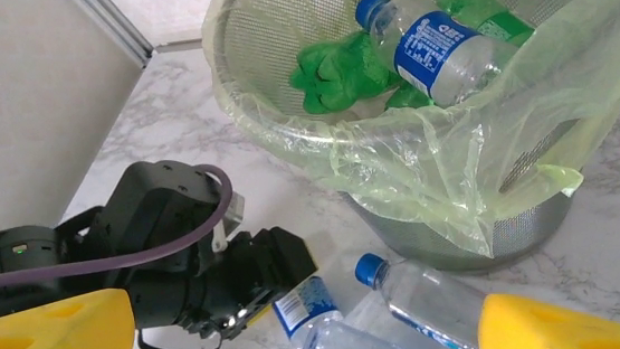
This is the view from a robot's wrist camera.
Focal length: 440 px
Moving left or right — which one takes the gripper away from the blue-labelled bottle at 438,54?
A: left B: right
A: left
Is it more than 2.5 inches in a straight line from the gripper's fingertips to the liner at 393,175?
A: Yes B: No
A: Yes
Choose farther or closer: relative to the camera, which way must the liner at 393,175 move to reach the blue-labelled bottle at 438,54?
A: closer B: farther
B: farther
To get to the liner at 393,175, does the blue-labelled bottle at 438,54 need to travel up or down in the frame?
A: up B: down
B: down
